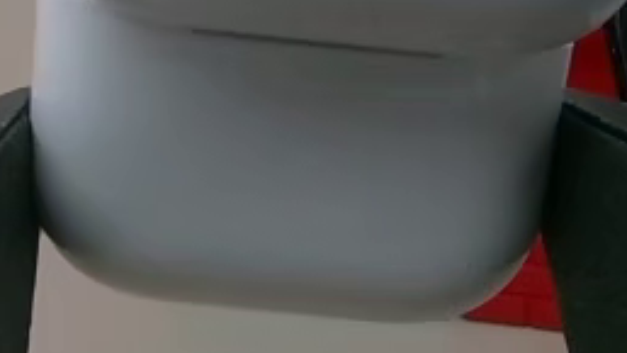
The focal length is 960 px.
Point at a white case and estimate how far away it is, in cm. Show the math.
Position in the image: (324, 83)
Edges: (36, 11), (565, 71)
Apparent size = √((565 − 36)² + (71 − 11)²) = 532 px
Actual size ≈ 4.8 cm
Distance = focal length × actual size / apparent size = 960 × 4.8 / 532 = 8.7 cm
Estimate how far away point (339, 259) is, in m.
0.088
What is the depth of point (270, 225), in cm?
8.7
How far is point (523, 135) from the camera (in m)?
0.086
